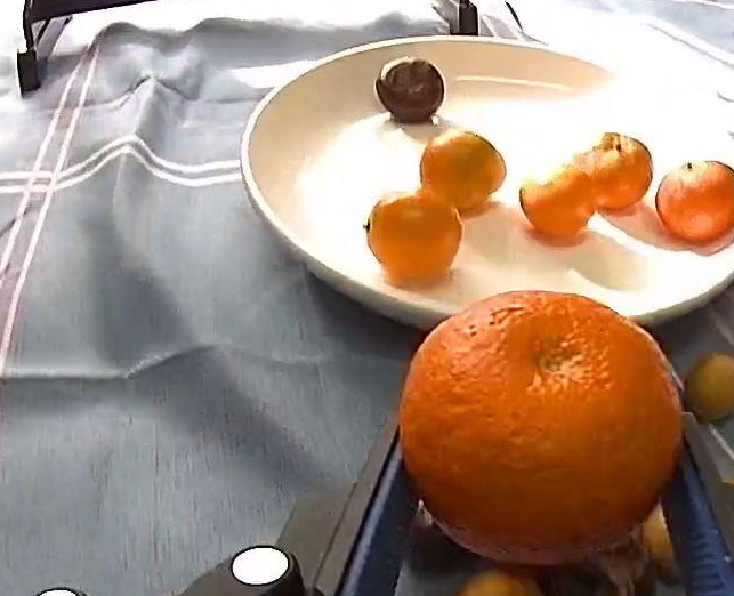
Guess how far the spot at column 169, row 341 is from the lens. 26.7 centimetres
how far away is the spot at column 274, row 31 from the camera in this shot 51.8 centimetres
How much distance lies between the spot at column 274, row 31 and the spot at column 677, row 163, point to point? 32.5 centimetres
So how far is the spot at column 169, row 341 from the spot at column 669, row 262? 22.3 centimetres
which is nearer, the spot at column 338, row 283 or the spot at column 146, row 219 The spot at column 338, row 283
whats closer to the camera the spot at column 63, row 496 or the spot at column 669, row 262 The spot at column 63, row 496
